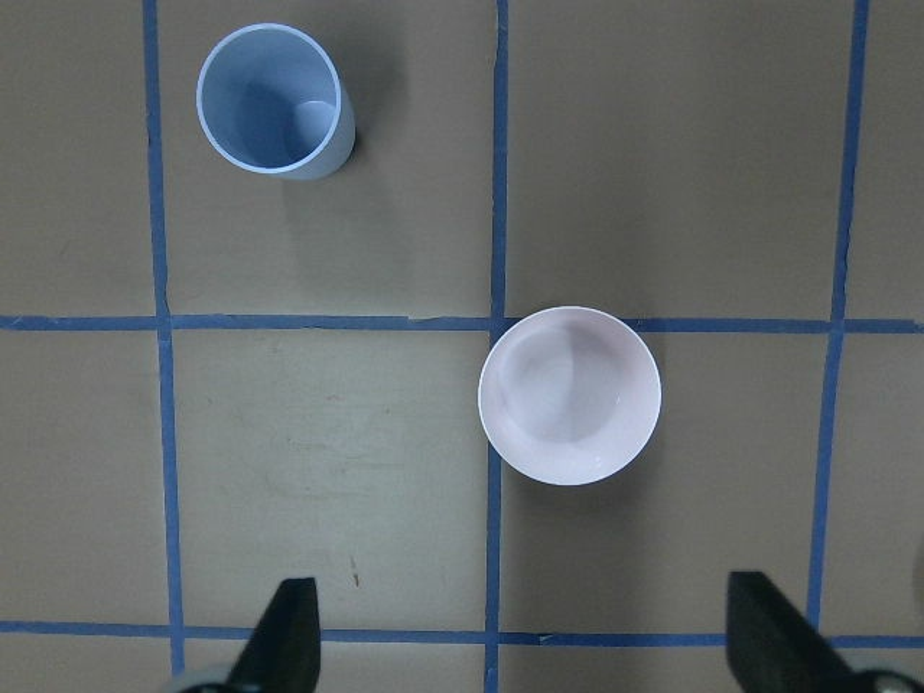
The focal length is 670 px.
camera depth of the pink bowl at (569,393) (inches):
19.0
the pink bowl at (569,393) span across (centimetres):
12.4
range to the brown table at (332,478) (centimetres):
49.5
